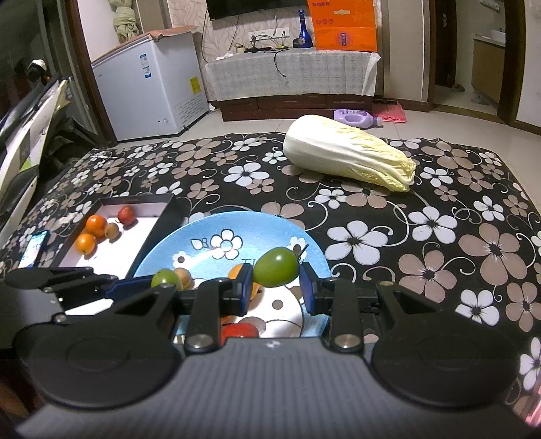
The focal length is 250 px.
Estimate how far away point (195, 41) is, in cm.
183.5
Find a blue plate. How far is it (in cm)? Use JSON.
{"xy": [209, 246], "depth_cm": 29.1}
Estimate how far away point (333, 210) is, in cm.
32.6
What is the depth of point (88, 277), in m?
0.153
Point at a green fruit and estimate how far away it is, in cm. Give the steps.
Position in the image: (277, 267)
Endpoints: (273, 248), (278, 286)
Span in the image = √((278 - 273)² + (286 - 248)²) = 38 px
Physical span ≈ 2.2 cm
Distance = focal length × physical span / span in the image = 250 × 2.2 / 38 = 14.5 cm
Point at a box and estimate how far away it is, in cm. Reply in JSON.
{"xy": [329, 39], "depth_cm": 131.6}
